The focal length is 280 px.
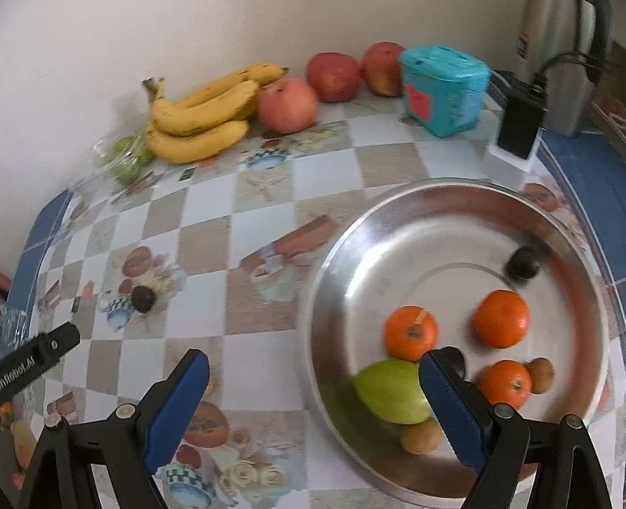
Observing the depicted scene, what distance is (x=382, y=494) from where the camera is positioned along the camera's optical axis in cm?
13.4

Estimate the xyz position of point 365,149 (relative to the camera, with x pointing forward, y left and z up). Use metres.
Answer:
(0.281, -0.055, 0.112)

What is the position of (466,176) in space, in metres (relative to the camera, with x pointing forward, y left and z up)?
(0.241, -0.150, 0.078)

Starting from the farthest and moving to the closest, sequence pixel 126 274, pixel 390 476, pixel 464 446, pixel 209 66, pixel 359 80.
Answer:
pixel 209 66, pixel 359 80, pixel 126 274, pixel 390 476, pixel 464 446

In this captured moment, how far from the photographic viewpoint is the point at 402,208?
0.688 ft

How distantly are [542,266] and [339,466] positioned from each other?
0.715 ft

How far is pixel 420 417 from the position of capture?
0.434 ft

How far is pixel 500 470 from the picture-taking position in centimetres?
4.0

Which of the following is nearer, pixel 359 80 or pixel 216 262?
pixel 216 262

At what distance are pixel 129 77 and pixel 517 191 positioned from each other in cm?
57.7

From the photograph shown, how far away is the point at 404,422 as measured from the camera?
5.26 inches

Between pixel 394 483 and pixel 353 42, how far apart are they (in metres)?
0.495

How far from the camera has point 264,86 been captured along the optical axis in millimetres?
324

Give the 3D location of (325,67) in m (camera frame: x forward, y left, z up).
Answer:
(0.303, -0.016, 0.239)

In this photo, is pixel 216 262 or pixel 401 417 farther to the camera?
pixel 216 262

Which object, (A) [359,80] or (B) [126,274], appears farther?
(A) [359,80]

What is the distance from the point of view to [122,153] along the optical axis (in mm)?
354

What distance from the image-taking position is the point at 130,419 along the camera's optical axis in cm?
5.8

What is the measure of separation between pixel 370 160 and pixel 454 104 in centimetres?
10.9

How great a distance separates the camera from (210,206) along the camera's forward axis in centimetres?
29.0

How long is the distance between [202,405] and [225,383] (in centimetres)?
2.9

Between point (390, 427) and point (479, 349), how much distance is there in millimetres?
83

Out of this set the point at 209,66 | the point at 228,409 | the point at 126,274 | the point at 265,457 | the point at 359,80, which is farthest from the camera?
the point at 209,66
